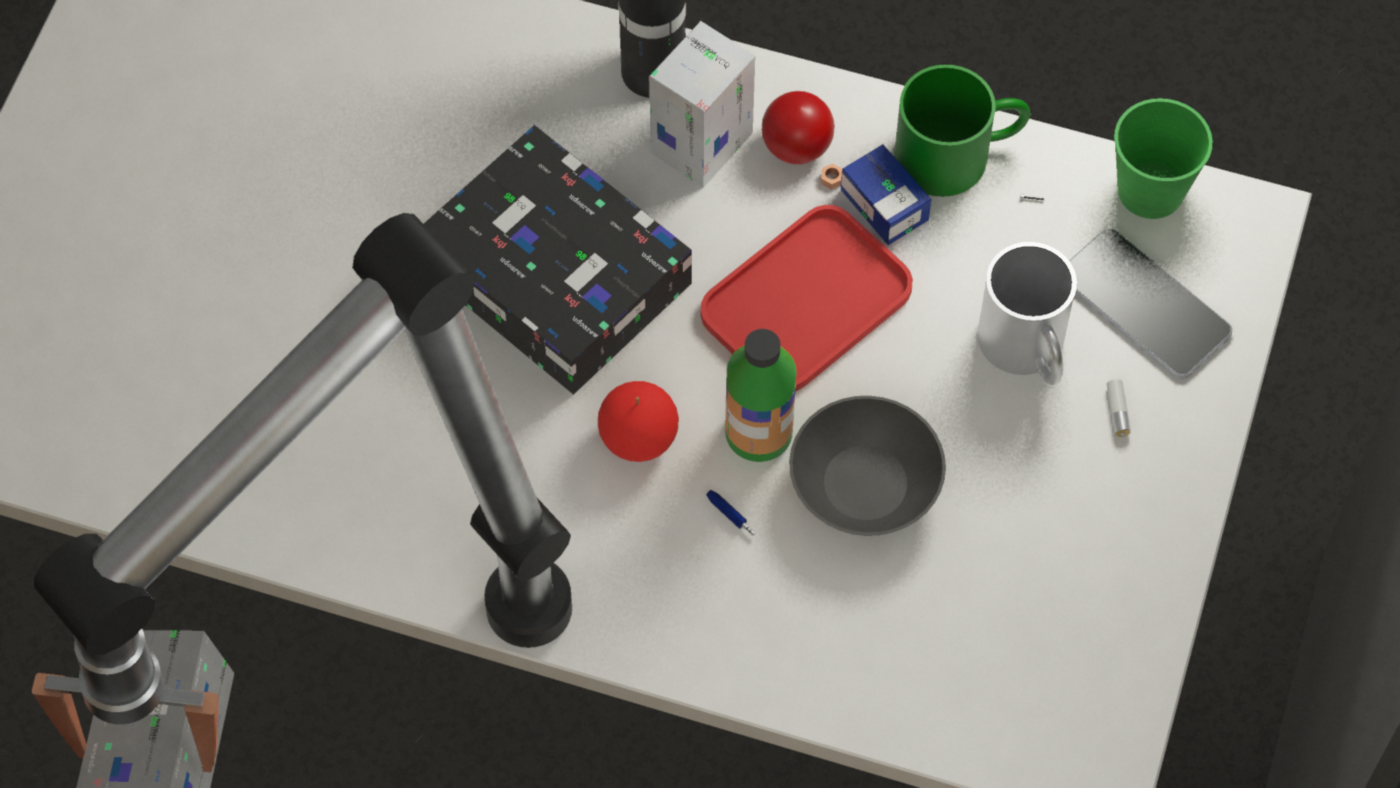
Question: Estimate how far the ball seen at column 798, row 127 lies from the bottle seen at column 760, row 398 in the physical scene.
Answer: roughly 31 centimeters

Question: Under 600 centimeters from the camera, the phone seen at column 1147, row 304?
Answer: Yes.

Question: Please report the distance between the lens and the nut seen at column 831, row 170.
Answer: The camera is 282 centimeters from the nut seen at column 831, row 170.

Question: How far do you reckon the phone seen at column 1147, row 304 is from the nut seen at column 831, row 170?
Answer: That's roughly 31 centimeters.

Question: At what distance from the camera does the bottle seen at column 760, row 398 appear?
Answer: The camera is 259 centimeters from the bottle seen at column 760, row 398.

